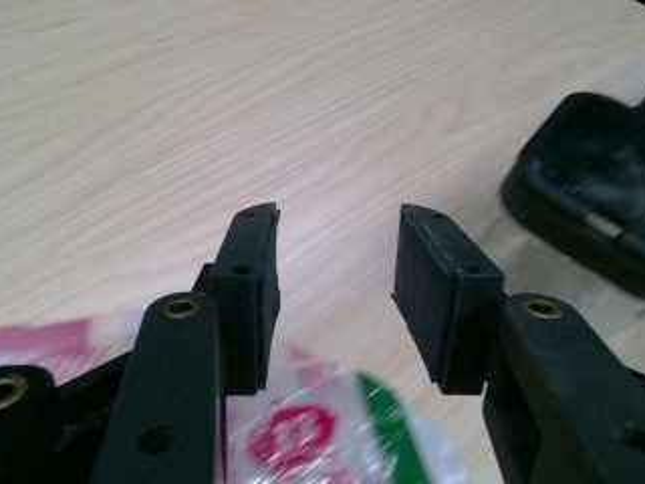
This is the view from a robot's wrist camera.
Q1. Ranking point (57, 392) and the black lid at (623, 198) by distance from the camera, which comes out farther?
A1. The black lid at (623, 198).

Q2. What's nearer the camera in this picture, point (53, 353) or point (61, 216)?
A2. Should be point (53, 353).

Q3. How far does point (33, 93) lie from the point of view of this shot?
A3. It's about 27.5 cm away.

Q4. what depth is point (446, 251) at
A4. Depth: 8.9 cm.

